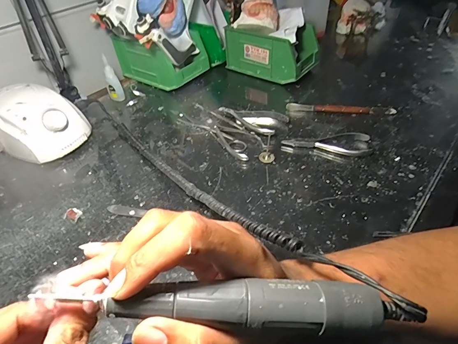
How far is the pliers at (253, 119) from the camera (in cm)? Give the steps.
Edge pixels: (218, 110), (287, 116)
Real size across the view ~ 11.6 cm
Apparent size = sqrt((287 - 218)**2 + (116 - 110)**2) = 69 px
Focal length ~ 310 px
Distance from the camera = focal length * real size / apparent size = 310 * 11.6 / 69 = 52.1 cm
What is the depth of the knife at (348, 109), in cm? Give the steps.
Edge pixels: (285, 107), (397, 112)
Real size across the view ~ 18.7 cm
Apparent size = sqrt((397 - 285)**2 + (112 - 107)**2) = 112 px
Distance from the camera = focal length * real size / apparent size = 310 * 18.7 / 112 = 51.8 cm
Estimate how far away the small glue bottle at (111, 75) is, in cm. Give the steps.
Edge pixels: (102, 53), (120, 101)
Real size across the view ~ 9.5 cm
Apparent size = sqrt((120 - 102)**2 + (101 - 53)**2) = 51 px
Distance from the camera = focal length * real size / apparent size = 310 * 9.5 / 51 = 57.7 cm
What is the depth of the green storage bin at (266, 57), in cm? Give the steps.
Edge pixels: (225, 55), (319, 52)
Real size across the view ~ 19.1 cm
Apparent size = sqrt((319 - 225)**2 + (55 - 52)**2) = 94 px
Distance from the camera = focal length * real size / apparent size = 310 * 19.1 / 94 = 63.0 cm
